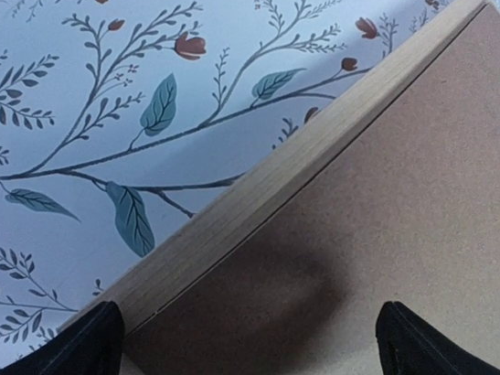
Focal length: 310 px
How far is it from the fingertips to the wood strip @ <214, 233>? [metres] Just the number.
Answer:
0.034
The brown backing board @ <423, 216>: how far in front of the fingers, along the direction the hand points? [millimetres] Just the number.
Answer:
38
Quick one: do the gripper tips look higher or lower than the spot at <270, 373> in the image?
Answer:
higher
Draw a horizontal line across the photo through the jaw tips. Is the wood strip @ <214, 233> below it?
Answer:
no
